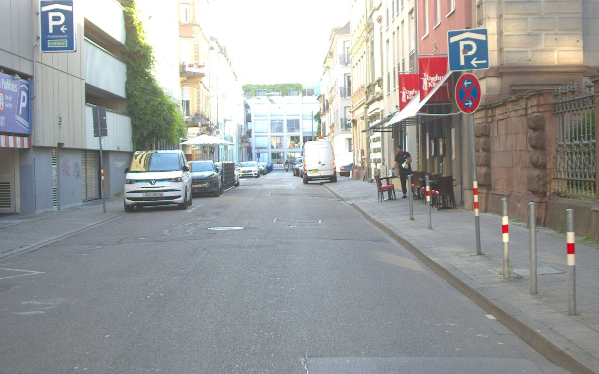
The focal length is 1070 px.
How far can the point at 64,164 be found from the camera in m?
33.8

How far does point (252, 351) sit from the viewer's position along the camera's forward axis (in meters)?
8.37

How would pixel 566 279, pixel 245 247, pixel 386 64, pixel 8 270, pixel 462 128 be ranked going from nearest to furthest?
pixel 566 279 → pixel 8 270 → pixel 245 247 → pixel 462 128 → pixel 386 64

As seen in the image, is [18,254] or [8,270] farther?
[18,254]

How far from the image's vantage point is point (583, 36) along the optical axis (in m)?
24.1

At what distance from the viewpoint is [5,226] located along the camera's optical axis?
23.7 m

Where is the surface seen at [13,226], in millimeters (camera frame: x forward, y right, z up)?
(23974, -6372, -972)

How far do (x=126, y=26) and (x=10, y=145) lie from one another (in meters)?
16.4

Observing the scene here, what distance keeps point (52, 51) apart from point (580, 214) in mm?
19037

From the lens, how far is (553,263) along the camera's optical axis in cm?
1369

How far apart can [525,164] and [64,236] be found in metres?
9.59

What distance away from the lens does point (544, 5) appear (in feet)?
79.0

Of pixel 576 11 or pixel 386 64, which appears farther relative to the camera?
pixel 386 64

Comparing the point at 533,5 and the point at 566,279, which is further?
the point at 533,5

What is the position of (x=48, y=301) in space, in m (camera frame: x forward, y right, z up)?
(11.71, -2.73, -1.29)

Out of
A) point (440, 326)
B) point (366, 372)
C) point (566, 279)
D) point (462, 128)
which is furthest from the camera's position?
point (462, 128)

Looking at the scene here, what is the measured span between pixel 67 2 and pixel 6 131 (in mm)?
4111

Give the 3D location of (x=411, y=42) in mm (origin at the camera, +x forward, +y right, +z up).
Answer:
(41466, 4413, 5434)

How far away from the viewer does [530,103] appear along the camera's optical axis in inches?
823

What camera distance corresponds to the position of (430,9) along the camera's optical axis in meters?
35.2

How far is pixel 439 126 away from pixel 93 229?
44.4ft

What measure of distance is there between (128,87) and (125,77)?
0.72 meters

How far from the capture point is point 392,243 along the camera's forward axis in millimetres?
18654
